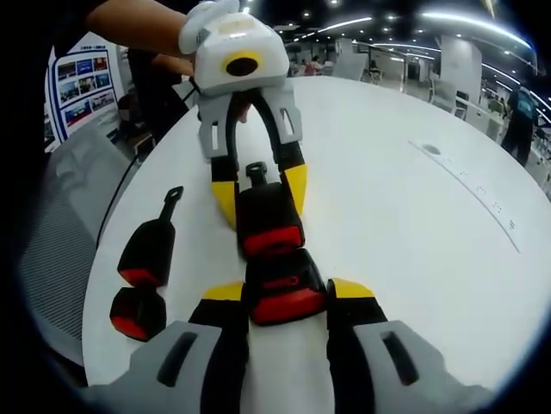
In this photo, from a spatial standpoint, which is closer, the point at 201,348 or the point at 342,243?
the point at 201,348

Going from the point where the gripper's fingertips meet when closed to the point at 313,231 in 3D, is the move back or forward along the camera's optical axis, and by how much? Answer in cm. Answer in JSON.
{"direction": "forward", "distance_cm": 3.7}

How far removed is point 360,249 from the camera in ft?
0.464

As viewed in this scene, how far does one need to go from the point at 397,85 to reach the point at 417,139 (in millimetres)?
5187

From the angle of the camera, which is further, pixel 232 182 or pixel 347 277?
pixel 232 182

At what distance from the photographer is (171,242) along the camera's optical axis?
0.163 metres

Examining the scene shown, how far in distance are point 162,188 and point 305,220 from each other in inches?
9.49

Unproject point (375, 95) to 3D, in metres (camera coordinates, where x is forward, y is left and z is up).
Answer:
(0.651, -0.435, 0.499)

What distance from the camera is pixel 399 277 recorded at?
115mm

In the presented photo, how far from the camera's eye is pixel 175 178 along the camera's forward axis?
0.275 meters

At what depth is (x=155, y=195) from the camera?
0.804 ft

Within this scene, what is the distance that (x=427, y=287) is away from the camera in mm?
100

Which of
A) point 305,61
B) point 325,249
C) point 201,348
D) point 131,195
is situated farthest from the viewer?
point 305,61

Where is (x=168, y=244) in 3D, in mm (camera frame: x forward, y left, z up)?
(157, 115, -41)

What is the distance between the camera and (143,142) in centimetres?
142.6

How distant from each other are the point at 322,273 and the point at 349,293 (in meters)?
0.047

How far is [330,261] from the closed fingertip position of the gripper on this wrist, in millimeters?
40

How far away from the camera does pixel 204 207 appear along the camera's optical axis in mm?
206

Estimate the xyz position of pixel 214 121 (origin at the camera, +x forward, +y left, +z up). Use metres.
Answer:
(0.144, 0.059, 0.074)

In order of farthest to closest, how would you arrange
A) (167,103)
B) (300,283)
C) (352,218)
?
(167,103), (352,218), (300,283)

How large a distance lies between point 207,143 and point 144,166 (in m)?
0.354

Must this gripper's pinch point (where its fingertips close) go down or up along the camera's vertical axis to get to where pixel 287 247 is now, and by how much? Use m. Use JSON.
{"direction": "up", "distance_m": 0.030}

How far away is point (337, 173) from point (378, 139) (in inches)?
6.10

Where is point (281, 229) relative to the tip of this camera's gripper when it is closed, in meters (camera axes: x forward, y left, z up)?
(0.006, 0.004, 0.043)

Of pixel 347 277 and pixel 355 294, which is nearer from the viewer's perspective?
pixel 355 294

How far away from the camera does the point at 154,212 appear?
0.213m

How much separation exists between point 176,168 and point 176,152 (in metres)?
0.103
